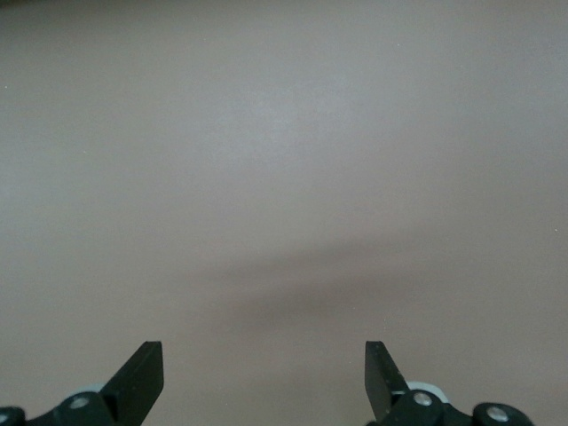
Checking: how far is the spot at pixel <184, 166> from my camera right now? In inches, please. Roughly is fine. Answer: 24
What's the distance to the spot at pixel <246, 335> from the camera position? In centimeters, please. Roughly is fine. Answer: 64
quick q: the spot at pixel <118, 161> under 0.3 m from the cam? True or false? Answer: False.
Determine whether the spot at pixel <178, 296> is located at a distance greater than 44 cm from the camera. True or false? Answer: True.
